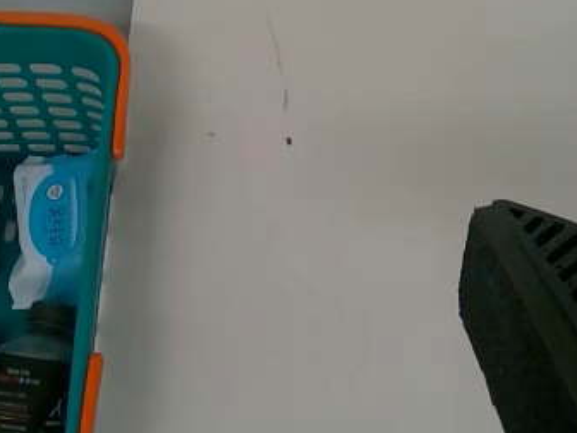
camera to the spot at pixel [229, 201] distance pls
47.7 centimetres.
camera to the spot at pixel [24, 95] distance pls
54.4 centimetres.
camera to the spot at pixel [426, 404] distance pls
43.2 centimetres.
camera to the spot at pixel [576, 363] distance pls
8.2 centimetres.
camera to the spot at pixel [430, 124] distance pls
50.7 centimetres.
camera to the spot at pixel [110, 103] distance pls
43.3 centimetres.
So how far away from us is the spot at pixel [443, 413] in this picture?
43.1 centimetres.
